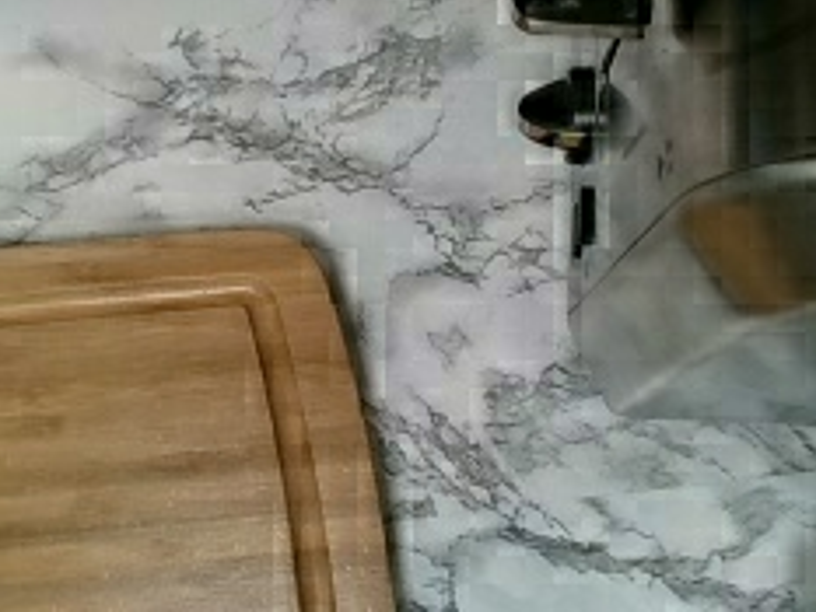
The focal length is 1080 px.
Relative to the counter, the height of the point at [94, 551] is 1.8 cm.
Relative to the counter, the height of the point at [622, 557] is 0.0 cm.
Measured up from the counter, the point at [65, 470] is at 1.8 cm.
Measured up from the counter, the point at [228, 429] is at 1.7 cm.
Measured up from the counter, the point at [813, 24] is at 17.3 cm.
